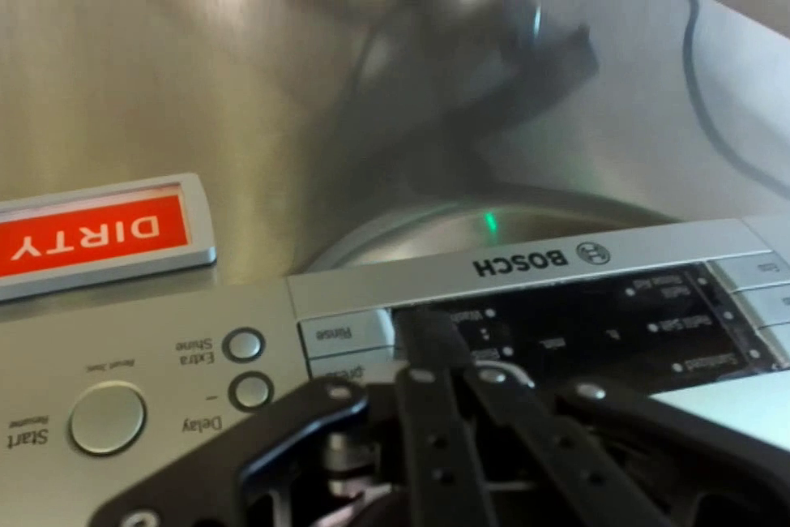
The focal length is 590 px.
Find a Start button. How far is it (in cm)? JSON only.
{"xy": [108, 418], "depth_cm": 17.0}
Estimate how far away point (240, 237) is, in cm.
24.1
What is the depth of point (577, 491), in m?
0.086
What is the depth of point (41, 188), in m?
0.266
